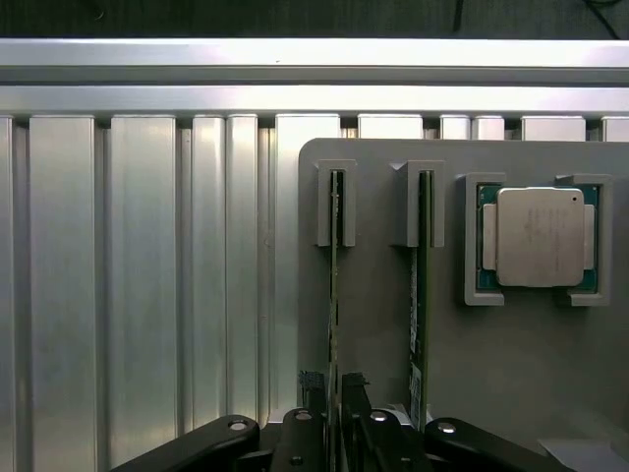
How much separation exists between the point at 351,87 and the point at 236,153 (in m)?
0.065

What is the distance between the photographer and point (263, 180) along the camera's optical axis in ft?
0.619

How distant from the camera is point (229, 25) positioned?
101.4cm

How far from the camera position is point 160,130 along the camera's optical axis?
0.185 metres

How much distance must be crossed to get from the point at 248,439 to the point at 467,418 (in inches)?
4.90

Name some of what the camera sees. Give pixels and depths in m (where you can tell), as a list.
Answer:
- ram [334, 296]
- processor [536, 237]: 0.165 m
- gray holder [383, 335]: 0.178 m

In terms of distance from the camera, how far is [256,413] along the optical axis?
0.611 ft

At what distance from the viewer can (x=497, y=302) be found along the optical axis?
16.8 cm

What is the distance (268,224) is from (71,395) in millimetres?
127

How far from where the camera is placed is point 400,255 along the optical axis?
0.178 meters

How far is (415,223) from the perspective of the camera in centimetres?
15.7

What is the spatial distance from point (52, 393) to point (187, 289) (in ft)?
0.272

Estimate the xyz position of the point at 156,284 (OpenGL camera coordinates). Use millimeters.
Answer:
(-76, -21, -186)

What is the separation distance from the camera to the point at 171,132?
18.6 centimetres

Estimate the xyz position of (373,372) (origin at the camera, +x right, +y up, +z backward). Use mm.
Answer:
(28, -61, -178)

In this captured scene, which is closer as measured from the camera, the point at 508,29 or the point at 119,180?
the point at 119,180

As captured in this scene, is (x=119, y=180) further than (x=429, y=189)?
Yes

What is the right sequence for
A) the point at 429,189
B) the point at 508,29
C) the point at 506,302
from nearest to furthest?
the point at 429,189, the point at 506,302, the point at 508,29
